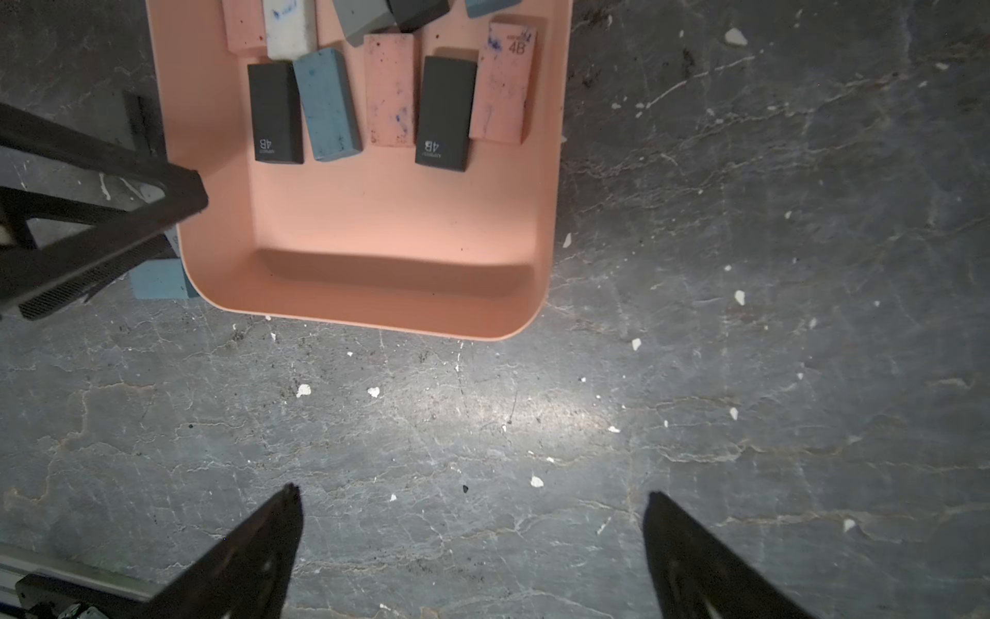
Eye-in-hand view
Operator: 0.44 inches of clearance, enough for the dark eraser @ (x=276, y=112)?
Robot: nope
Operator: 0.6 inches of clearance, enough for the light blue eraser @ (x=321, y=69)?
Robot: nope
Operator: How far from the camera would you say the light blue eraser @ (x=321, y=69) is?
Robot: The camera is 6.9 inches from the light blue eraser @ (x=321, y=69).
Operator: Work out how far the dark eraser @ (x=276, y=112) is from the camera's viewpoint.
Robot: Roughly 7.3 inches from the viewpoint.
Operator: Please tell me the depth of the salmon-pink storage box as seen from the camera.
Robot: I'd estimate 7.9 inches.
